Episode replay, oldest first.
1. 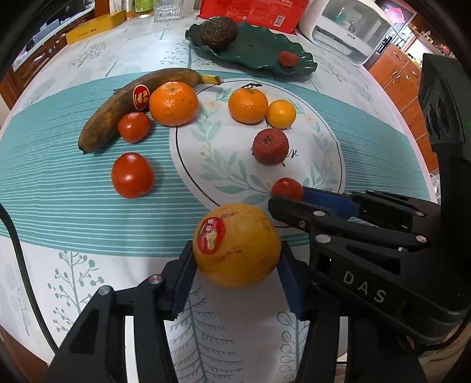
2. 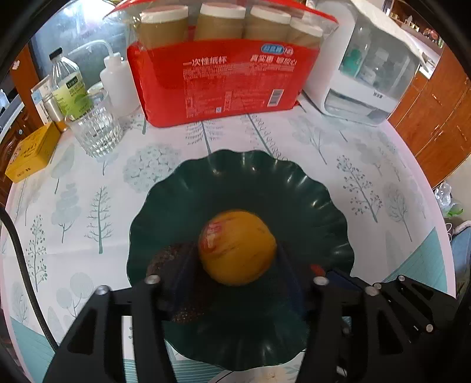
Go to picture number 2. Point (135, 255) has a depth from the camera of 15.3 centimetres.
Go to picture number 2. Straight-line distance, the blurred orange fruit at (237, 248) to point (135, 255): 12.1 centimetres.
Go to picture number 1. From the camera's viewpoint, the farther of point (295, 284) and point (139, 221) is point (139, 221).
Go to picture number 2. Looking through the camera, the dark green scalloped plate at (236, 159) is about 21.8 centimetres away.
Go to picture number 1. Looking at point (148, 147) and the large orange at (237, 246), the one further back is point (148, 147).
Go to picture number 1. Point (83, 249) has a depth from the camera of 10.6 centimetres.
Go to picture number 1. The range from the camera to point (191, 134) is 16.0 centimetres.
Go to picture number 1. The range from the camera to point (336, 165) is 19.1 centimetres.
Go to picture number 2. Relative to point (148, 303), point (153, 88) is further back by 12.9 centimetres.
